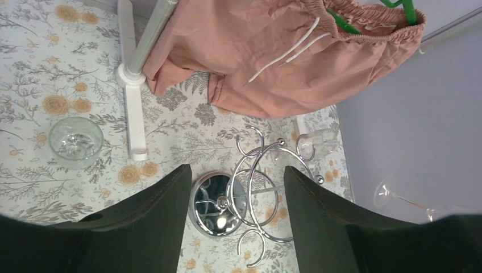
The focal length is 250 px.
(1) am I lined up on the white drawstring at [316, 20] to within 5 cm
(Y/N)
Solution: N
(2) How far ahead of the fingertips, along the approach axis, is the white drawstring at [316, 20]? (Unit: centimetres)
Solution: 30
